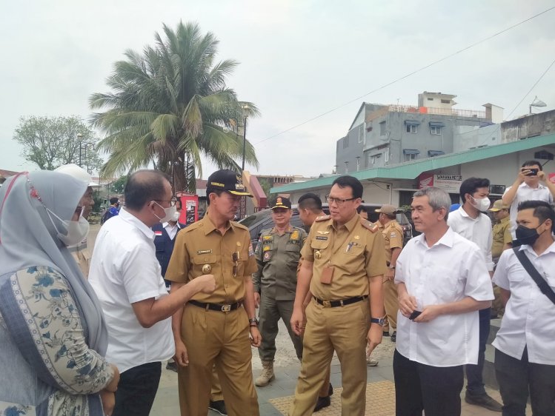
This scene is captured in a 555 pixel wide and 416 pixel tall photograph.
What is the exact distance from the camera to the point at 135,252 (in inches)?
83.7

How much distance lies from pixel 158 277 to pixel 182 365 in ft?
2.81

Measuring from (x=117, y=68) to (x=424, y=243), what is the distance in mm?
17050

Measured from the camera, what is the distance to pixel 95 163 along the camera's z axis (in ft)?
122

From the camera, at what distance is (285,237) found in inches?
173

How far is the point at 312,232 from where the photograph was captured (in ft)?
11.3

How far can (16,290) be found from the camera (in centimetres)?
137

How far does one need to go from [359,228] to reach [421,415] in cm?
142

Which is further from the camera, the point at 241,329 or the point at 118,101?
the point at 118,101

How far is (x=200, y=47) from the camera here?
1742cm

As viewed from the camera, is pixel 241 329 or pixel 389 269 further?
pixel 389 269

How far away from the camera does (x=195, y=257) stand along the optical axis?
2894mm

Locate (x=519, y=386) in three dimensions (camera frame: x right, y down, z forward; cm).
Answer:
(160, 118, 276)

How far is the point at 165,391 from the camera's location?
4.09 metres

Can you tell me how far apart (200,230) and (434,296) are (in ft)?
5.34

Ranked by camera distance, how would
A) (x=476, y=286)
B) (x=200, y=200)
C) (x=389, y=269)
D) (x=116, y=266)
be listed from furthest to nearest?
(x=200, y=200)
(x=389, y=269)
(x=476, y=286)
(x=116, y=266)

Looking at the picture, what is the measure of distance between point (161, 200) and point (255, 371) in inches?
115

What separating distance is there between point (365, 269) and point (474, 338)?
0.85 metres

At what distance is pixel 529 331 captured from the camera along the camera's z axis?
271 cm

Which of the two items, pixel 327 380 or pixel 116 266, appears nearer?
pixel 116 266

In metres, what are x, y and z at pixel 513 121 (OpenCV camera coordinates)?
(14.26, -5.21, 25.17)

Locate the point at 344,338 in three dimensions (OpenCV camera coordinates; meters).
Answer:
(0.48, 0.95, 3.02)

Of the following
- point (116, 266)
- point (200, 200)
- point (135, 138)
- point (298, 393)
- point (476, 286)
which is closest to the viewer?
point (116, 266)
